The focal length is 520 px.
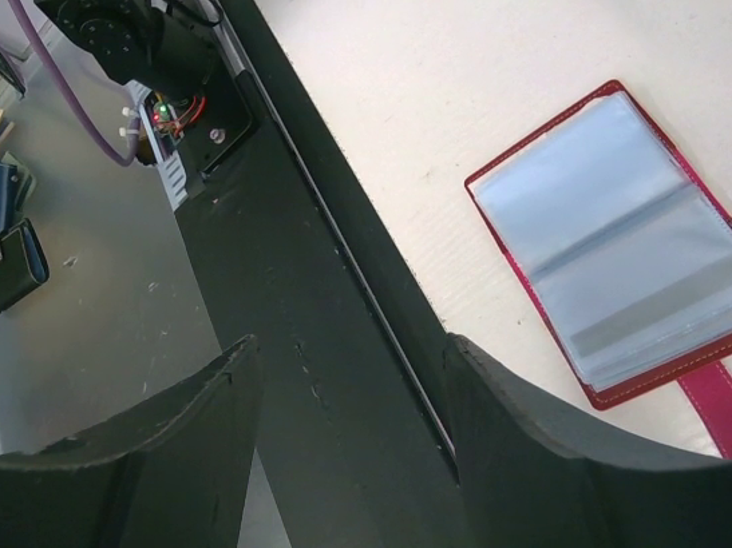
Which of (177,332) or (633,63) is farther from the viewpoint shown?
(177,332)

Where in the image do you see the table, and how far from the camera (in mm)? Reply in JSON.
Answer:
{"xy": [491, 64], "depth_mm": 342}

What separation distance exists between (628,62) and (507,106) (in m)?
0.07

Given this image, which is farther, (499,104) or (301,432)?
(301,432)

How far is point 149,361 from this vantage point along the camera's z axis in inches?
17.90

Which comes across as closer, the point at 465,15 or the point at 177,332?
the point at 465,15

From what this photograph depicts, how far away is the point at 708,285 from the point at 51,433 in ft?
1.86

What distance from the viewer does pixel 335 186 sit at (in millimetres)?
393

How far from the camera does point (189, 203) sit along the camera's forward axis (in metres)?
0.46

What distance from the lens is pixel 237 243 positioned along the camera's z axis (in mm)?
424

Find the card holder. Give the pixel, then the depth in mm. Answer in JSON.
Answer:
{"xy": [625, 278], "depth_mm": 270}

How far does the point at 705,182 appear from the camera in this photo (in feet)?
0.88

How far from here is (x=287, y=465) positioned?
0.36 metres

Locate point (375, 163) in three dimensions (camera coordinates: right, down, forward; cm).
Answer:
(0.7, -7.9, 37.6)

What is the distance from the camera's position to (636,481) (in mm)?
48

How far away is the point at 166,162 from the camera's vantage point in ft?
1.62

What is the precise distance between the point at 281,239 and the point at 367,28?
0.17 meters

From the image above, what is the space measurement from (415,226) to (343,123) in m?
0.11

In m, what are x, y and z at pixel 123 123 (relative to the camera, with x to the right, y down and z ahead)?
(-0.255, -0.158, 0.545)
